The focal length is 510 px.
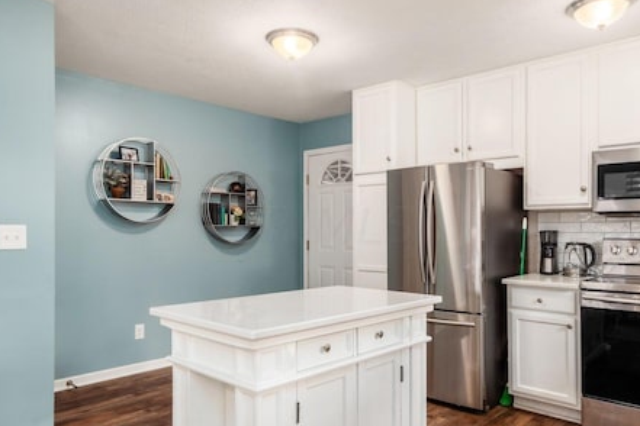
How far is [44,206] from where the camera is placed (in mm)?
2662

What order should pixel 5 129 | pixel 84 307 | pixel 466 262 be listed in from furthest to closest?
pixel 84 307, pixel 466 262, pixel 5 129

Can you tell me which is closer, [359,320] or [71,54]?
[359,320]

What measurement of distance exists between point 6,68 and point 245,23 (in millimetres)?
1271

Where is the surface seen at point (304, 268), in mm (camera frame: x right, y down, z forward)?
(-175, 621, 5612)

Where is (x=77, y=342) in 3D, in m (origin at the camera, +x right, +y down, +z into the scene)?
(-1.87, 1.00, 3.89)

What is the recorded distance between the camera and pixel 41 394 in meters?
2.63

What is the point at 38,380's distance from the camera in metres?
2.62

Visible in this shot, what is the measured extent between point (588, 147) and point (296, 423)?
8.81 ft

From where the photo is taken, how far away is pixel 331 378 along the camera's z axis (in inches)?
72.2

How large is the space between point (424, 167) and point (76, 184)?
8.60 feet

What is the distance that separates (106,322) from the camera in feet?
13.3

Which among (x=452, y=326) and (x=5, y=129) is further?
(x=452, y=326)

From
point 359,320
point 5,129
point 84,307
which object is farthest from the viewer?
point 84,307

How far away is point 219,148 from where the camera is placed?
4.89 meters

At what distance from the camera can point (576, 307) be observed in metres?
3.07

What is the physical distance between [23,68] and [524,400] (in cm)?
358

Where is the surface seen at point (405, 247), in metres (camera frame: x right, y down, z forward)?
(0.62, 0.25, 3.64)

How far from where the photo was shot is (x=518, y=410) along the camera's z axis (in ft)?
11.0

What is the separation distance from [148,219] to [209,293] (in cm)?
95

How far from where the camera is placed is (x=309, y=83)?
4.15 metres

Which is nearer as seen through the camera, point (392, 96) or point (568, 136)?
point (568, 136)

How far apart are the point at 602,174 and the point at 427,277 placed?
4.19ft
